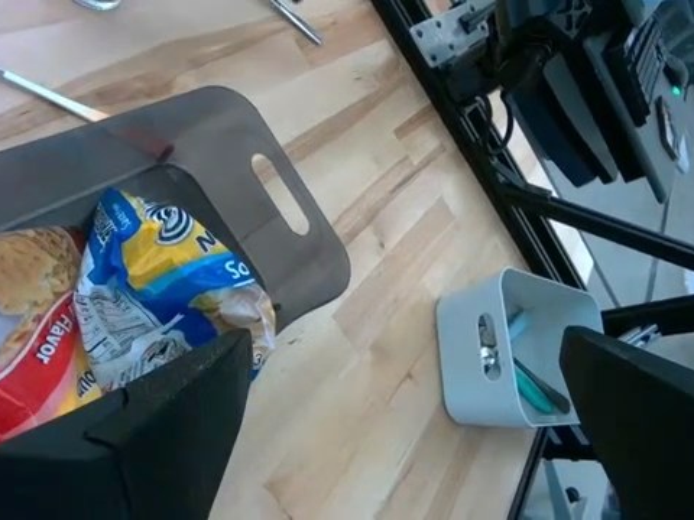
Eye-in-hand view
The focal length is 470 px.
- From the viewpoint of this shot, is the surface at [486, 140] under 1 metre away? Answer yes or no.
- Yes.
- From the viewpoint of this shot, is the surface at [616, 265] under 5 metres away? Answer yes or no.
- Yes.
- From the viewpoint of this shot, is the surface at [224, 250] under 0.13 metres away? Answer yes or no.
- No.
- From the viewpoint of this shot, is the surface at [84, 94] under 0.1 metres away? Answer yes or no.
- No.
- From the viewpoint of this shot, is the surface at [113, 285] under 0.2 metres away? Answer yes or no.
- Yes.
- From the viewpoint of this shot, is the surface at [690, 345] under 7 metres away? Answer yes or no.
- Yes.
